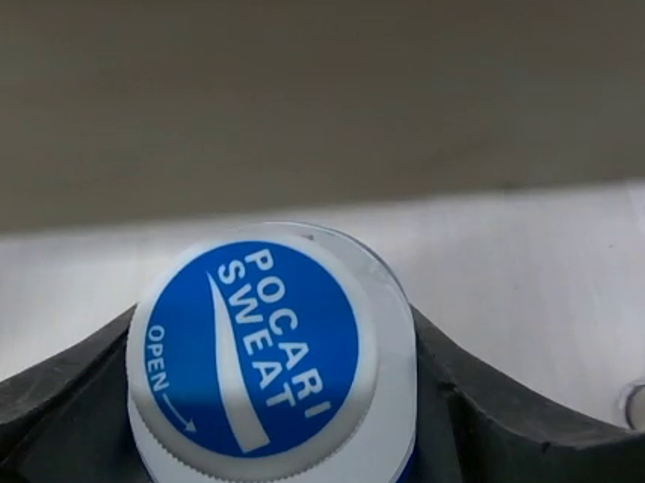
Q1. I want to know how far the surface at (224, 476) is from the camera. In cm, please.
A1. 9.3 cm

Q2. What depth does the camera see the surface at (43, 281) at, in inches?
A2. 12.0 in

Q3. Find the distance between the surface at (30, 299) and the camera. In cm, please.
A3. 30.1 cm

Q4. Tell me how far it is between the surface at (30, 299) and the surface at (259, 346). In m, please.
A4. 0.246 m

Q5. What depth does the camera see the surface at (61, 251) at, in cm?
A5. 31.1 cm

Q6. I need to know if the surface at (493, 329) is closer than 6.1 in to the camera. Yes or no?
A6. no

